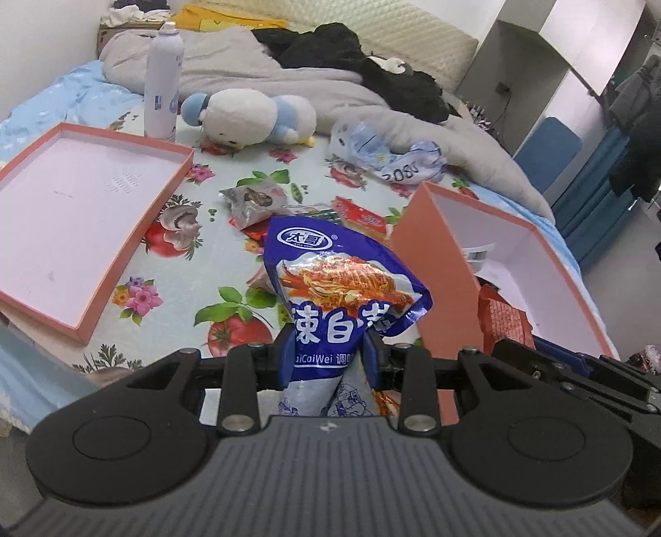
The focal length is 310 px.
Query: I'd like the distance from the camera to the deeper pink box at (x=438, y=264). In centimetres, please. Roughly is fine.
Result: about 38 cm
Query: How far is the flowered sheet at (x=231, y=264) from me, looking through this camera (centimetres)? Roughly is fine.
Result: about 37 cm
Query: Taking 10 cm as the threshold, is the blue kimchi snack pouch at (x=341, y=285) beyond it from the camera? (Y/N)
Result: Y
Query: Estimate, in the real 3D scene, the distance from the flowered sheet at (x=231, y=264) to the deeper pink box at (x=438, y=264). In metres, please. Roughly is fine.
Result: about 0.26 m
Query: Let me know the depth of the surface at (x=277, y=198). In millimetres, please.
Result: about 456 mm
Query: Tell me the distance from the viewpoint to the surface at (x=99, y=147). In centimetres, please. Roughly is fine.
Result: about 41 cm
